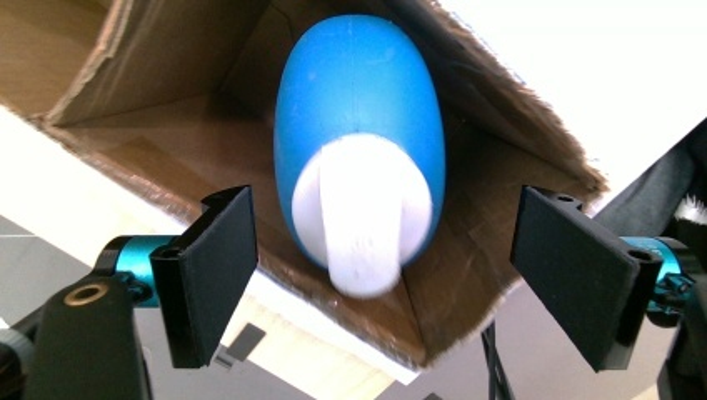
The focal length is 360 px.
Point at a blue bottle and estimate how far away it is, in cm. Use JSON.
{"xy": [359, 135], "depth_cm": 8.8}
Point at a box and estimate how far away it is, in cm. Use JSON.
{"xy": [144, 79], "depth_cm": 13.2}
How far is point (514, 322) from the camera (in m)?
1.15
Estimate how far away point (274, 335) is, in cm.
35.4
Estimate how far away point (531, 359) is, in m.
1.20
